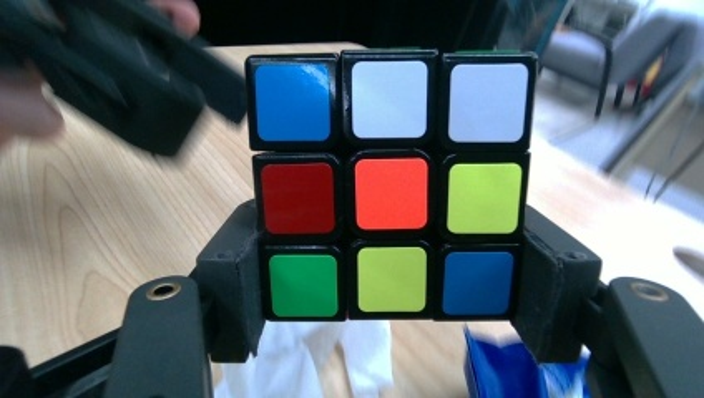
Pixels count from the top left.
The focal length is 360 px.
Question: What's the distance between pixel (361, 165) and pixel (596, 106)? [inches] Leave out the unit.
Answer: 131

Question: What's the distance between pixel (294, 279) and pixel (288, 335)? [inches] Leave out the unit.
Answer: 4

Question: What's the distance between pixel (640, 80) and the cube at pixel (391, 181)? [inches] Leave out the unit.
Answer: 158

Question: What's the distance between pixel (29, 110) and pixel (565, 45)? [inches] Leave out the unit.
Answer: 126

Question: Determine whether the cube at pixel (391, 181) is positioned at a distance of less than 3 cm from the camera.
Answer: no

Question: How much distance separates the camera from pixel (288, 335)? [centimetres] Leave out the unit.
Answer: 18

